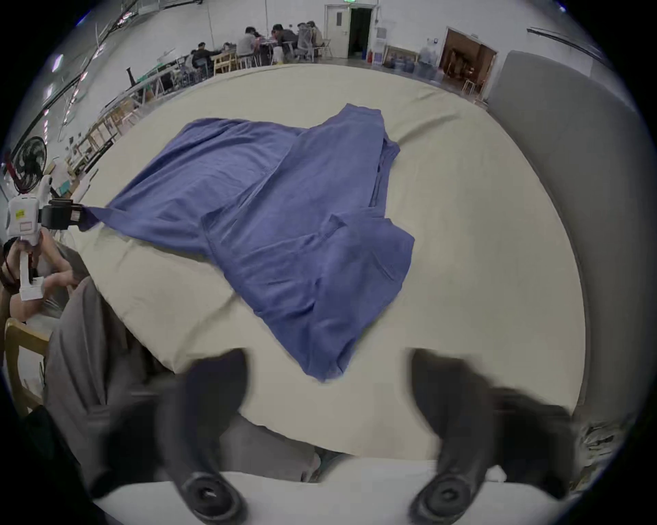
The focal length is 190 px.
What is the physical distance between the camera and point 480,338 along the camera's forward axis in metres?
0.156

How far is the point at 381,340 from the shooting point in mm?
162

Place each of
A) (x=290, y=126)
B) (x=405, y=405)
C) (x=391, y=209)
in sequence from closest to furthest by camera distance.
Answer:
(x=405, y=405) → (x=391, y=209) → (x=290, y=126)

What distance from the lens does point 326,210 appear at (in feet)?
0.722

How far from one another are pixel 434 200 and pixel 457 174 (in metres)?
0.110

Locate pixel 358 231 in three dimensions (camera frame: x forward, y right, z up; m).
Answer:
(0.204, 0.032, 0.033)

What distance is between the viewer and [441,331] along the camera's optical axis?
0.161 m

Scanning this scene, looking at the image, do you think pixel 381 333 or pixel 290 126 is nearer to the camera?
pixel 381 333

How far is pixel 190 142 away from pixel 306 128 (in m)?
0.242

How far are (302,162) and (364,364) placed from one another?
0.865ft

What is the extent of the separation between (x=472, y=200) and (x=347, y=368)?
302mm

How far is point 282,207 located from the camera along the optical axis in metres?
0.218

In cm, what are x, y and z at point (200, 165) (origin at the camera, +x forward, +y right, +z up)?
(25.8, -21.7, 16.5)

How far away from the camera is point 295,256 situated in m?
0.190

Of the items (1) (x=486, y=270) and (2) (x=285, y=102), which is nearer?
(1) (x=486, y=270)

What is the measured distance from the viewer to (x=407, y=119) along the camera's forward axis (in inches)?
14.27

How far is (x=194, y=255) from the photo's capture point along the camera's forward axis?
194 millimetres

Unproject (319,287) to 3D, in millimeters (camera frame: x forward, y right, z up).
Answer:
(173, -8, -22)

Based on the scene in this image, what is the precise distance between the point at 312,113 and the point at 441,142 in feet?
0.945

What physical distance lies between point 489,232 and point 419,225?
0.414 feet

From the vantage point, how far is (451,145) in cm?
32.3

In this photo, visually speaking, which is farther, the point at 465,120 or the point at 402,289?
the point at 465,120

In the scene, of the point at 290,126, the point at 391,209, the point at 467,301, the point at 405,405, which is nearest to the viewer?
the point at 405,405
